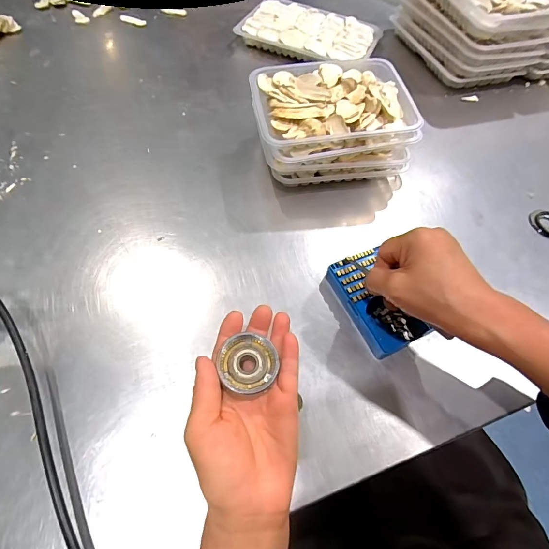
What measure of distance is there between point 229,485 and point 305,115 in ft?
1.17

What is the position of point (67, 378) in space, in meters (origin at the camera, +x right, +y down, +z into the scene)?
(-0.180, 0.091, 0.305)

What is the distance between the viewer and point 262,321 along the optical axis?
296 millimetres

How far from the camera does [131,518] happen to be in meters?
0.27

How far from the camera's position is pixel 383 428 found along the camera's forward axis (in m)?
0.30

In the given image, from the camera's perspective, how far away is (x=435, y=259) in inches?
10.26

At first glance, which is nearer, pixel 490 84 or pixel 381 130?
pixel 381 130

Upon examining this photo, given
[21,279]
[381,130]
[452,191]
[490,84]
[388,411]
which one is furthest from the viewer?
[490,84]

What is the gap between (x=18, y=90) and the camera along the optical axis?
1.661 feet

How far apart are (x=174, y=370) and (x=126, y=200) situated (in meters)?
0.21

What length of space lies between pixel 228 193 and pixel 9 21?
1.713ft

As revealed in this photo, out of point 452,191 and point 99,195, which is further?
point 452,191

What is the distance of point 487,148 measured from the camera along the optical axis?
1.642 feet

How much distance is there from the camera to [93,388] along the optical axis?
1.003 ft

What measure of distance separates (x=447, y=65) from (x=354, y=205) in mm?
349

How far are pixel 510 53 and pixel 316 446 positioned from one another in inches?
25.49

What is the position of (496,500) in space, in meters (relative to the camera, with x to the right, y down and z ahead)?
(0.225, 0.229, 0.355)

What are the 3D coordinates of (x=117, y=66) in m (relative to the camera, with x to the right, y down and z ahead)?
(-0.249, -0.330, 0.546)

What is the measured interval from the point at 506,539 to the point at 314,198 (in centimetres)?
40.0

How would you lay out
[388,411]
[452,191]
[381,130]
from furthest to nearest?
[452,191]
[381,130]
[388,411]

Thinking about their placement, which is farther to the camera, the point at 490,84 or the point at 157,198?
the point at 490,84

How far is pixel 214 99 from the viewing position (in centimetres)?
52.6

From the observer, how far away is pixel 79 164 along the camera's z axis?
433 millimetres
